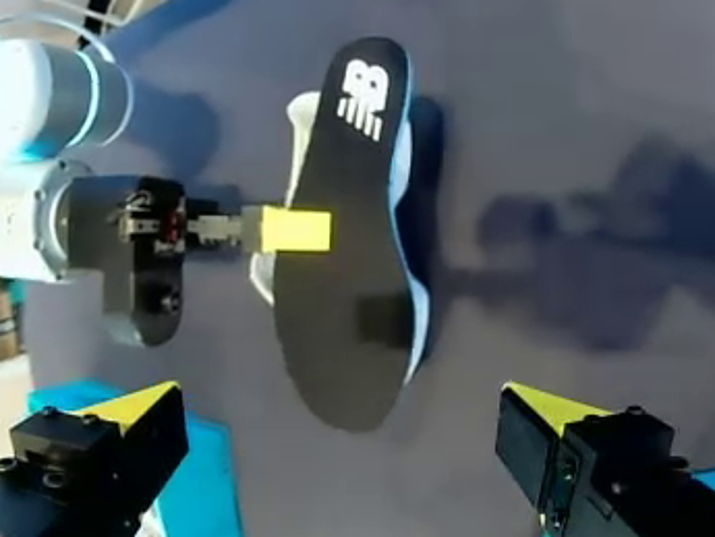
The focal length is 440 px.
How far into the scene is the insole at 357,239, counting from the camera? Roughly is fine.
0.26 m
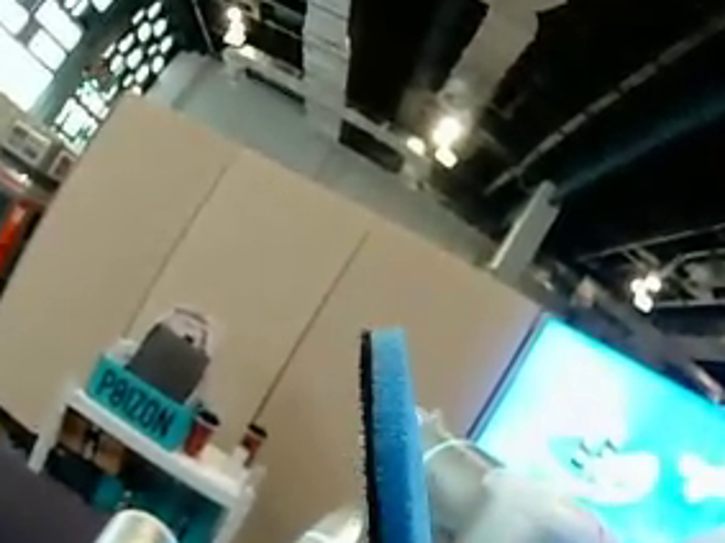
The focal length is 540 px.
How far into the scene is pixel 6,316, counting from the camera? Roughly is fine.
2.41 m
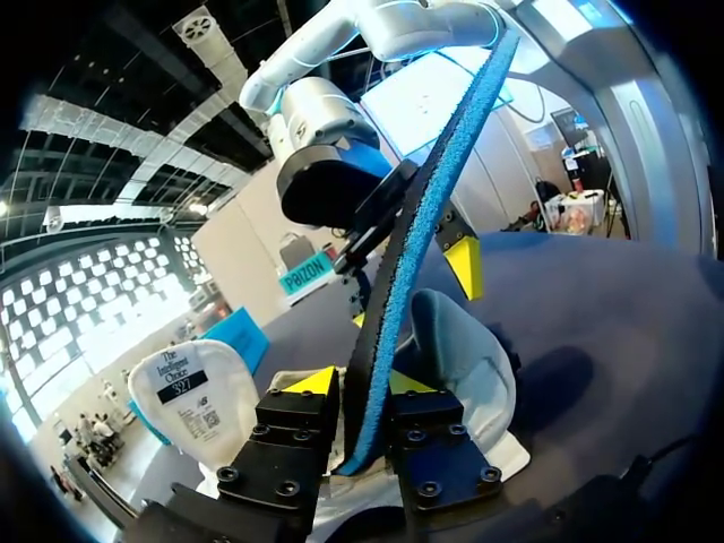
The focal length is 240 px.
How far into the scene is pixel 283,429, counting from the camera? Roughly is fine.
0.06 m
